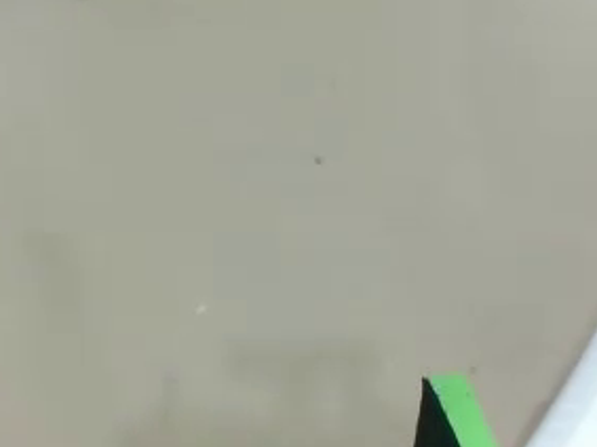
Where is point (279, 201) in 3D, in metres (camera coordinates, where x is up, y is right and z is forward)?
(0.013, -0.011, 0.453)

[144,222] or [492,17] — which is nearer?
[144,222]

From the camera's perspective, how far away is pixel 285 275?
44.4cm

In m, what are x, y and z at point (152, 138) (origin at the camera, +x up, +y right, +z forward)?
(0.052, -0.089, 0.460)

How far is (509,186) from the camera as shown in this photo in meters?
0.459

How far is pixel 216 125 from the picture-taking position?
1.518 ft

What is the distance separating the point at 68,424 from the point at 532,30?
384 millimetres

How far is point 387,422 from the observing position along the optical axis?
427 mm

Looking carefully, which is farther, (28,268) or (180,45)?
(180,45)

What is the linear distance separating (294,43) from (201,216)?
12.6 cm

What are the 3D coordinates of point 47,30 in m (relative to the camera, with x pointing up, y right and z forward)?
(0.127, -0.165, 0.474)

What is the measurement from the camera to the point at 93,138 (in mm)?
459

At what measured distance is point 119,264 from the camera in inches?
17.41

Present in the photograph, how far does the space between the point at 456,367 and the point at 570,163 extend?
148mm

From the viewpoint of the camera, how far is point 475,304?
1.453 ft

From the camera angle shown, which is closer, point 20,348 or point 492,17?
point 20,348

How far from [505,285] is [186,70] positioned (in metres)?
0.236

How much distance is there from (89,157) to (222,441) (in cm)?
18.9

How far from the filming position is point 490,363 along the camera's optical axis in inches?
17.15

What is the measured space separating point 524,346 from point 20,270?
305 millimetres

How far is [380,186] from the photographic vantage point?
0.457 meters
